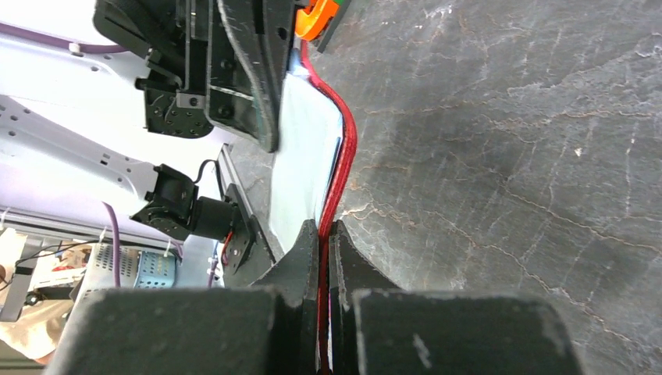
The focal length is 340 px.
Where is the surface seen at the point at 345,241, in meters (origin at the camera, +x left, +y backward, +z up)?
(-0.006, -0.116, -0.018)

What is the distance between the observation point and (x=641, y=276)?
0.434ft

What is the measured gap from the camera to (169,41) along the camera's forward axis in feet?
0.915

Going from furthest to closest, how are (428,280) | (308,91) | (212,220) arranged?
(212,220) → (428,280) → (308,91)

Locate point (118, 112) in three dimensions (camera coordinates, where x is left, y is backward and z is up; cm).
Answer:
(20.1, -31.9, 7.2)

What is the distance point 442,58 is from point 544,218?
0.151 metres

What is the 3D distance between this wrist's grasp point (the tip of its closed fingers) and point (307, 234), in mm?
28

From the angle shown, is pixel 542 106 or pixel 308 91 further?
pixel 542 106

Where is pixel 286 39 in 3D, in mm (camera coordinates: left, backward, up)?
(27, -208, 92)

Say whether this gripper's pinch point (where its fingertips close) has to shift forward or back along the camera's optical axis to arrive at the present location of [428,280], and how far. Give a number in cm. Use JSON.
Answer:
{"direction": "forward", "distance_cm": 6.5}

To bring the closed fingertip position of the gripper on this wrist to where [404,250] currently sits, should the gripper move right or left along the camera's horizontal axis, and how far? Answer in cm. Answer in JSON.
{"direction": "right", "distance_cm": 5.5}

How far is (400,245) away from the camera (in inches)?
9.60

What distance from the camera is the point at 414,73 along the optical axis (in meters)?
0.286

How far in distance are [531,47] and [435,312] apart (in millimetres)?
224

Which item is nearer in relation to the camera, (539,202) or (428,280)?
(539,202)

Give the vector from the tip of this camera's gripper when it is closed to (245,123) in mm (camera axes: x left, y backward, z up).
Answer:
(51, -61, 58)

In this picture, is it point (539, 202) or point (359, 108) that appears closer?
point (539, 202)

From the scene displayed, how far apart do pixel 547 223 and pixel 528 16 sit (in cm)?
13.2

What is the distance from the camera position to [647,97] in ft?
0.482

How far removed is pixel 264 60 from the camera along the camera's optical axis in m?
0.193

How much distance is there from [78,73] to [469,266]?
34.7 centimetres

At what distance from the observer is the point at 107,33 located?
273mm

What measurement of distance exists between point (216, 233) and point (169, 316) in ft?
1.702

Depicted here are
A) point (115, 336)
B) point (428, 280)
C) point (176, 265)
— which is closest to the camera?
point (115, 336)

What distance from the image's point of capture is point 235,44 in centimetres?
19.0

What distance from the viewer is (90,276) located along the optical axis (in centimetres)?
72.8
